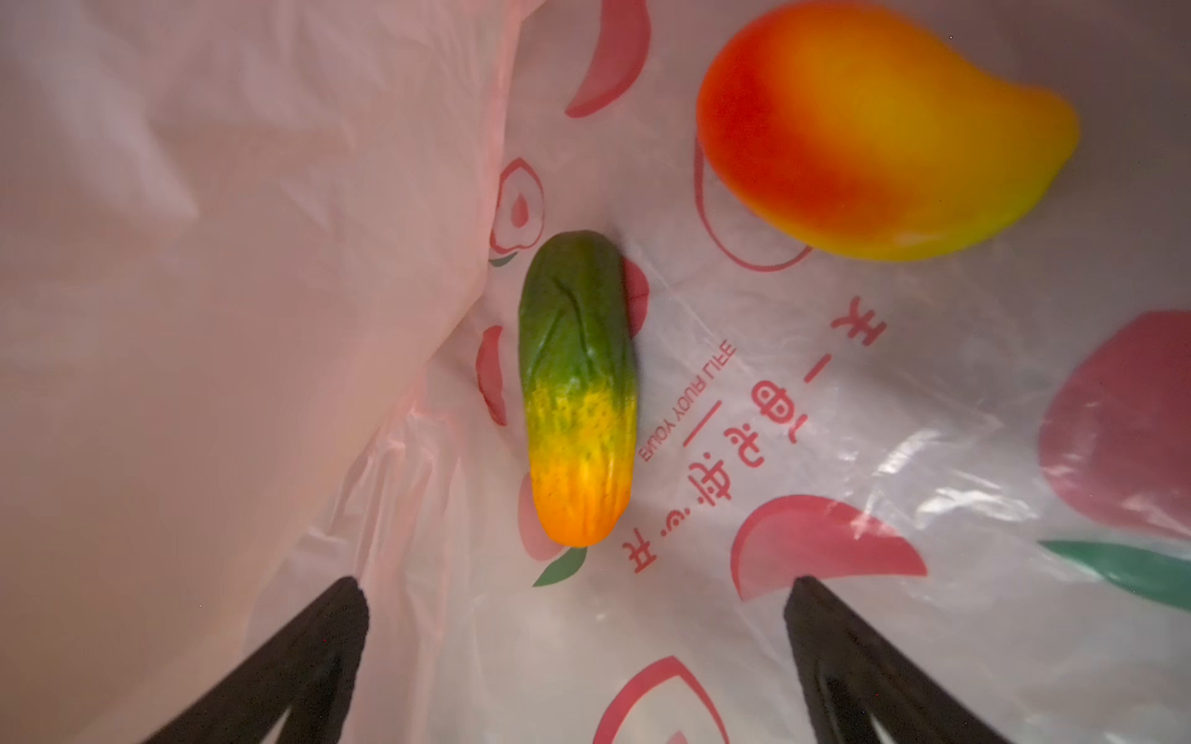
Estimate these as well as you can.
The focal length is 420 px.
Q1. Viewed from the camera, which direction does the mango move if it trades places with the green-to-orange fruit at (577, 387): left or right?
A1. Left

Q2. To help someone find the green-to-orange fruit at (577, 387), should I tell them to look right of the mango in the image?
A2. No

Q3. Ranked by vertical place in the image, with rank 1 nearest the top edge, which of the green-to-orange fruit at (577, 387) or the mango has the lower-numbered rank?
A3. The mango

